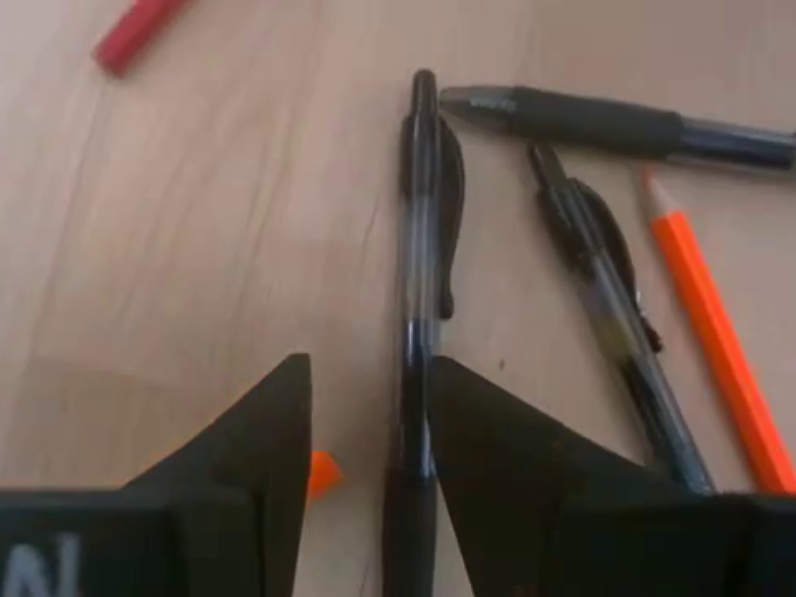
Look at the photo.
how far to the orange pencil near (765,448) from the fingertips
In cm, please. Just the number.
9.3

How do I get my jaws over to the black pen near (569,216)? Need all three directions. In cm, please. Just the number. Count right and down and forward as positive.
4.5, -3.0, 2.4

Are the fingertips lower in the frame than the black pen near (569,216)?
yes

